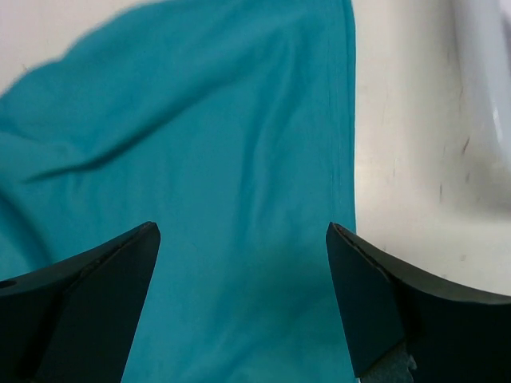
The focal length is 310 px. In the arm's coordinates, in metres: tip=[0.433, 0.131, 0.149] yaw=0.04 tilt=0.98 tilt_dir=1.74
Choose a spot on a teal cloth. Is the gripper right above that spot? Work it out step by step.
Teal cloth: pixel (196, 117)
Spot straight below the gripper: (275, 226)
Offset right in the image ≈ -0.076 m
Offset up in the image ≈ 0.102 m
Image right, in the arm's axes = (cos(yaw), sin(yaw)) = (cos(0.04), sin(0.04)) = (0.999, 0.040)
Image up, in the arm's axes = (-sin(yaw), cos(yaw)) = (-0.040, 0.999)
Move = offset right * image right + offset up * image up = -0.076 * (0.999, 0.040) + 0.102 * (-0.040, 0.999) = (-0.080, 0.099) m
New position = tip + move = (0.433, 0.131) + (-0.080, 0.099) = (0.353, 0.230) m
Length of the move = sqrt((-0.080)^2 + 0.099^2) = 0.127 m
Lined up (within 0.02 m)? 0.127 >= 0.02, so no
